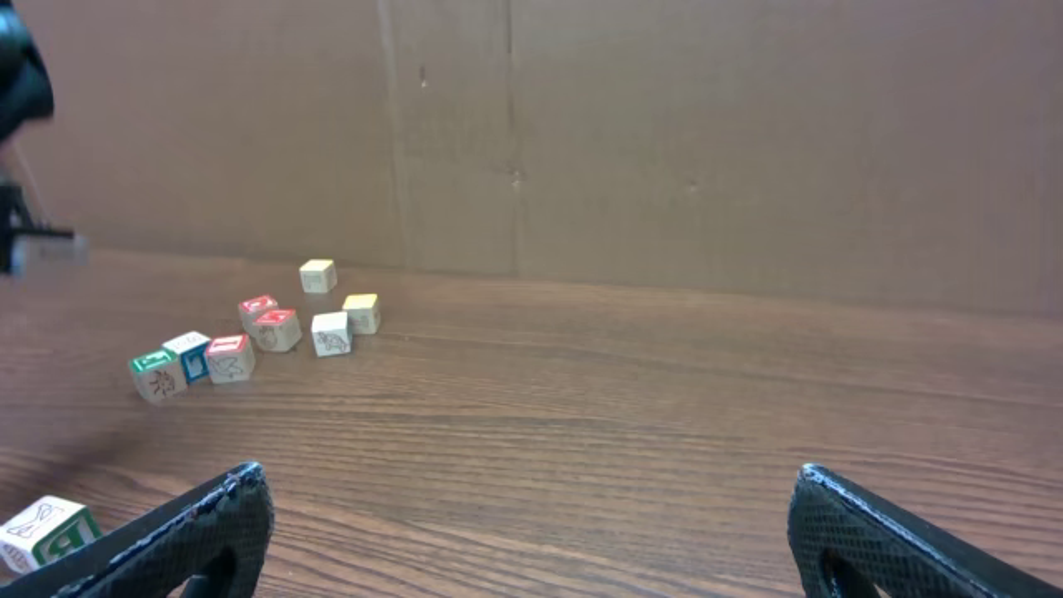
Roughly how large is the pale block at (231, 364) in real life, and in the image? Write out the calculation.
Actual span ≈ 3.7 cm
Edge pixels: (227, 338), (234, 380)
Apparent span = √((234 − 227)² + (380 − 338)²) = 43 px
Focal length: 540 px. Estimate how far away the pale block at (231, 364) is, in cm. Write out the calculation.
Distance from the camera = focal length × actual span ÷ apparent span = 540 × 3.7 ÷ 43 = 46.5 cm
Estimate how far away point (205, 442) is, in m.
0.392
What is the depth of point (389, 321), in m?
0.560
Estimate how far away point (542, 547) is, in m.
0.303
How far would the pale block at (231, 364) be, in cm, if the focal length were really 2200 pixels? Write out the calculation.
Distance from the camera = focal length × actual span ÷ apparent span = 2200 × 3.7 ÷ 43 = 189.3 cm
